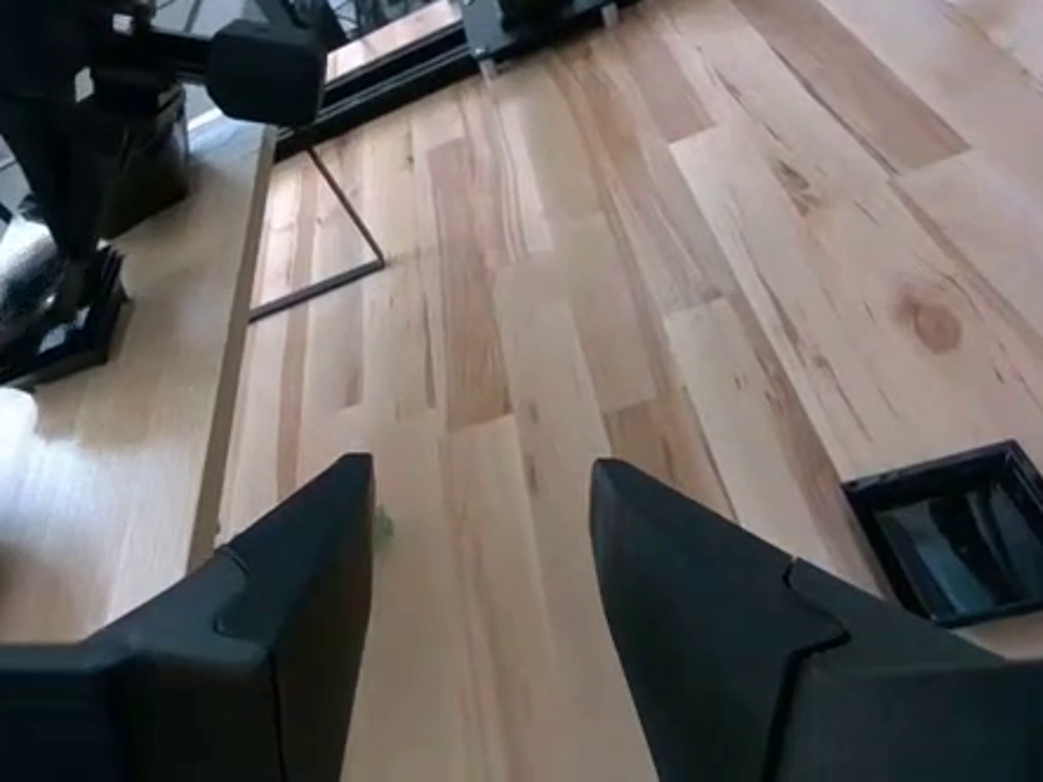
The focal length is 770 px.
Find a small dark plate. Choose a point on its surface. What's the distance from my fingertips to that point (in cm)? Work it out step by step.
Where the fingertips would meet: pixel (497, 499), depth ≈ 11.0 cm
Small dark plate: pixel (990, 557), depth ≈ 27.5 cm
Forward = object depth - fingertip depth = 27.5 - 11.0 = 16.5 cm
Right of the fingertips ≈ 19.6 cm
Down from the fingertips ≈ 5.1 cm
Total distance = √(forward² + right² + down²) = √(16.5² + 19.6² + 5.1²) = 26.1 cm
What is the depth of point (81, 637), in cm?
24.4
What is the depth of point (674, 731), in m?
0.081
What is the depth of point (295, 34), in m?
0.283
